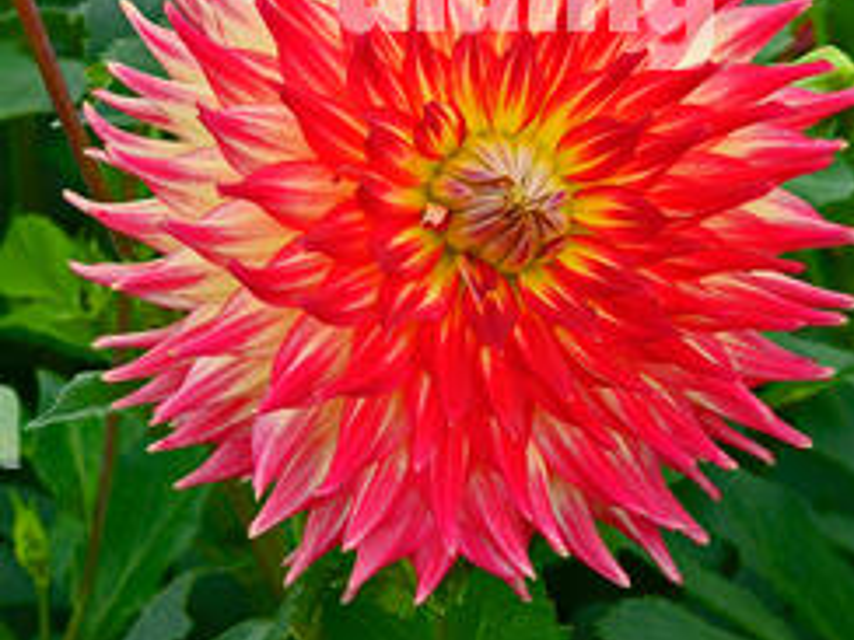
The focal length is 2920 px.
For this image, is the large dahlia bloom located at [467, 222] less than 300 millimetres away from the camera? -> No
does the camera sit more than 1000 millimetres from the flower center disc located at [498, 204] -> No
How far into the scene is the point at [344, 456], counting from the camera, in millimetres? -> 579 millimetres
